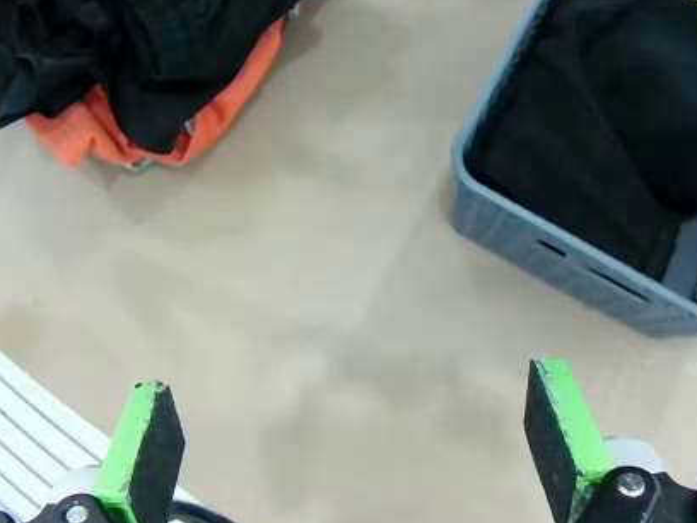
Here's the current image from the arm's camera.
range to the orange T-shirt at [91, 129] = 40.3 cm
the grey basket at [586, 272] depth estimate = 36.8 cm
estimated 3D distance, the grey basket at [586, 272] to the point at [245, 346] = 24.2 cm
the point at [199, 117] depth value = 43.7 cm
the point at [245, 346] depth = 44.5 cm
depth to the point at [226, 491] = 42.6 cm
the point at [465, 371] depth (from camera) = 43.5 cm
